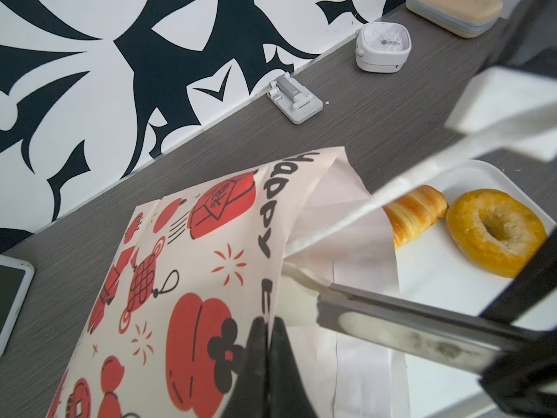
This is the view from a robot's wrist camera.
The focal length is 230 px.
How far into the scene is pixel (x=480, y=350), counting from the camera, in cm?
11.0 centimeters.
Which is closer: pixel (x=167, y=323), pixel (x=365, y=101)?
Pixel (x=167, y=323).
Along the viewing direction, how far away is pixel (x=249, y=314), in cm?
9.7 centimeters.
If I'm looking through this camera, how far away is pixel (x=120, y=133), in cm?
40.0 centimeters.
Please tell me the depth of pixel (x=1, y=329) as seen from the camera. Report lengths in cm.
31.4 centimeters.
depth of pixel (x=362, y=124)
Report lengths in cm.
41.2 centimeters.
How far is pixel (x=120, y=133) to pixel (x=167, y=323), in cm?
40.0 centimeters.
